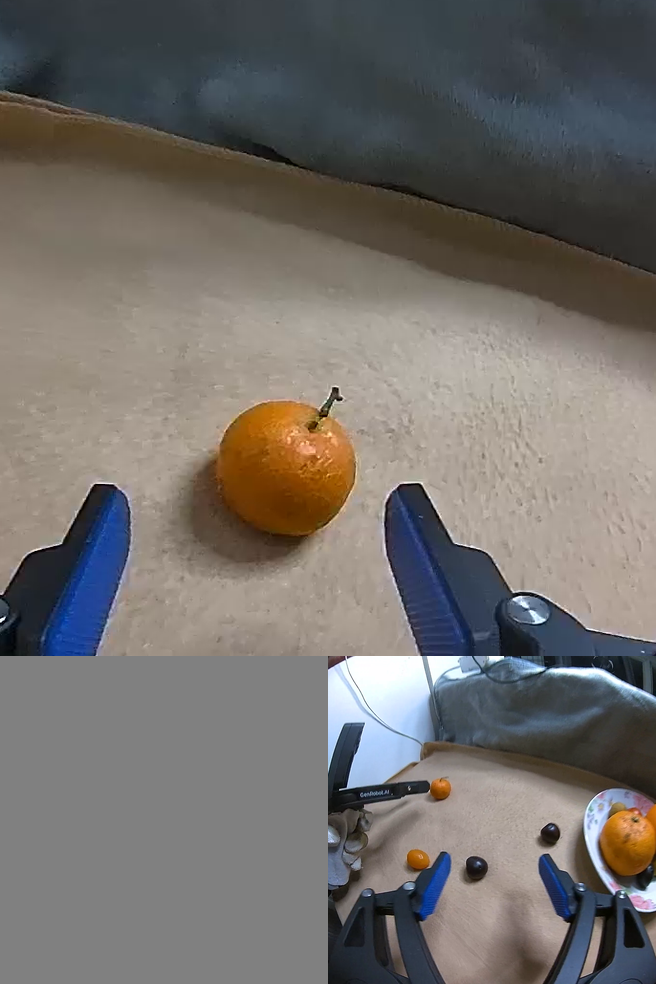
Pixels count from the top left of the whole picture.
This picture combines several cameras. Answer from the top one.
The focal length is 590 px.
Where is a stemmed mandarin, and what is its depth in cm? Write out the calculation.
Location: (287, 467)
Edge pixels: (214, 484), (355, 454)
Size in pixels = sqrt((355 - 214)**2 + (484 - 454)**2) = 144 px
True size ~ 3.6 cm
Depth = focal length * true size / size in pixels = 590 * 3.6 / 144 = 14.8 cm
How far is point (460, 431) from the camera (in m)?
0.191
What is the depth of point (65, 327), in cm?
17.8
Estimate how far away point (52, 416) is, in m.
0.157
